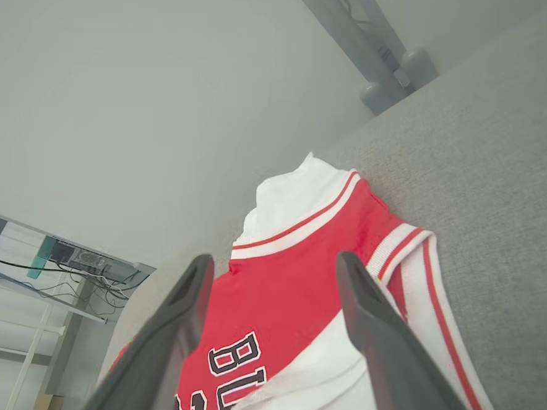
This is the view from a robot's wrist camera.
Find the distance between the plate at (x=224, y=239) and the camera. plate not found
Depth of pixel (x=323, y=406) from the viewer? 15.4 centimeters
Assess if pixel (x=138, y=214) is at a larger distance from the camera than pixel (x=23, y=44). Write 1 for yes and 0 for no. 1
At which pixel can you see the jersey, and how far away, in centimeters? (x=302, y=248), 23.0 centimeters
